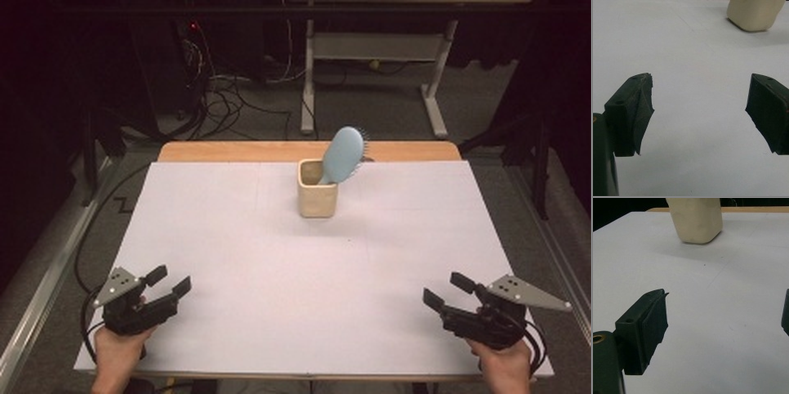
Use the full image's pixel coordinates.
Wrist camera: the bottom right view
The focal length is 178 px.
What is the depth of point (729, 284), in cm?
25.1
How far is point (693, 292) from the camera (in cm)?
25.4
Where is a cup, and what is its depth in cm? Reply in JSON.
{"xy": [696, 220], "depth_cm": 31.7}
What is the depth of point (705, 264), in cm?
30.2
